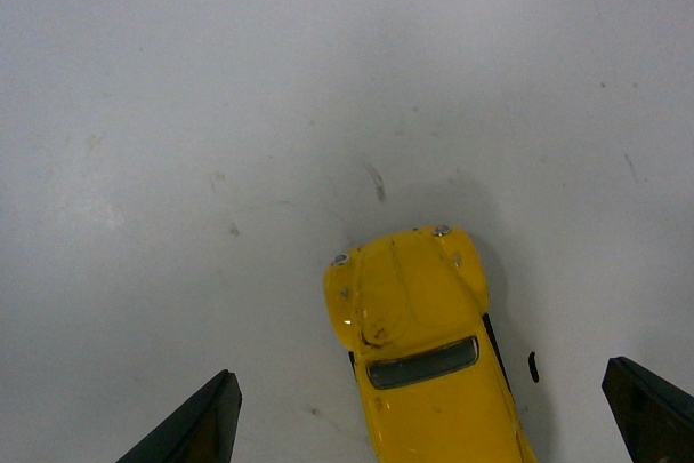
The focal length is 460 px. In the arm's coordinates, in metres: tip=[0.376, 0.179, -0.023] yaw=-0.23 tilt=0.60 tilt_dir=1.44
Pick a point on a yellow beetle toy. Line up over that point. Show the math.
Yellow beetle toy: at (434, 382)
Spot straight below the gripper: (400, 366)
Offset right in the image ≈ 0.008 m
Offset up in the image ≈ -0.003 m
Image right, in the arm's axes = (cos(yaw), sin(yaw)) = (cos(-0.23), sin(-0.23)) = (0.974, -0.228)
Image up, in the arm's axes = (-sin(yaw), cos(yaw)) = (0.228, 0.974)
Move = offset right × image right + offset up × image up = 0.008 × (0.974, -0.228) + (-0.003) × (0.228, 0.974) = (0.007, -0.005) m
Goal = tip + move = (0.376, 0.179) + (0.007, -0.005) = (0.383, 0.174) m
Distance to move = √(0.007² + (-0.005)²) = 0.009 m
Already lined up (within 0.02 m)? 0.009 < 0.02, so yes
